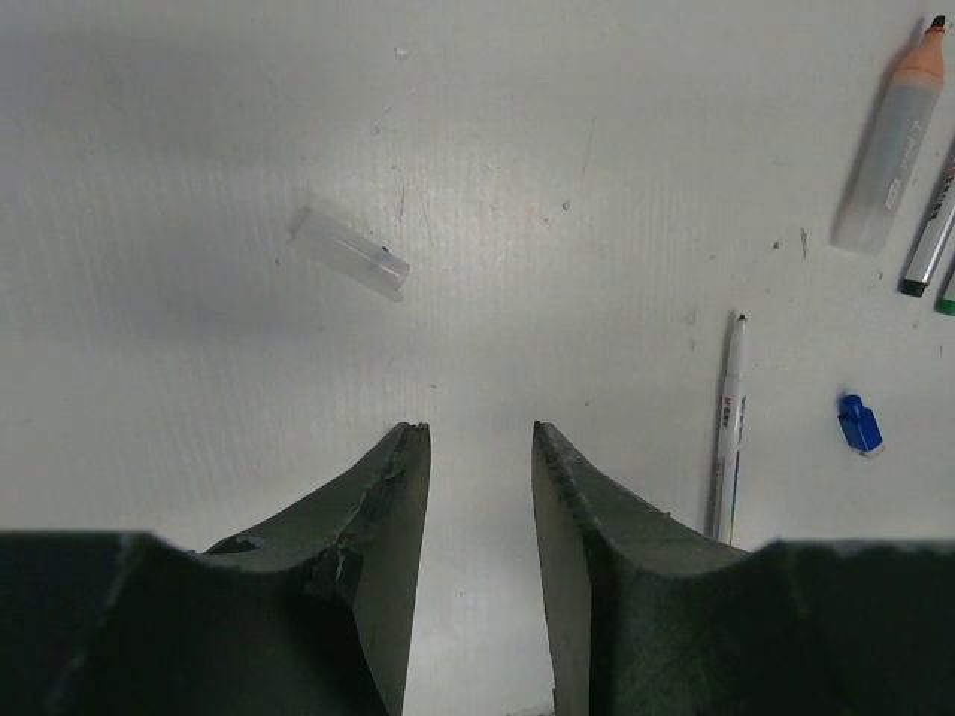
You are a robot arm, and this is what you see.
What is the lateral distance, with direction, from the gripper tips to the white pen at column 728, row 425? Answer in m.
Answer:
Approximately 0.123m to the right.
what depth is the blue pen cap at column 858, row 424 at
Answer in m.
Answer:
That's 0.307m.
Is the tool tip left of the orange-tipped pen at column 893, row 142? Answer yes or no.
Answer:
Yes
In the left-right direction, how far is the blue pen cap at column 858, row 424 from the fingers? Answer in m.
Answer:
Should be 0.200m to the right.
How far past the fingertips, in the pointing direction, is the orange-tipped pen at column 893, row 142? Answer in m.
Answer:
Something like 0.164m.
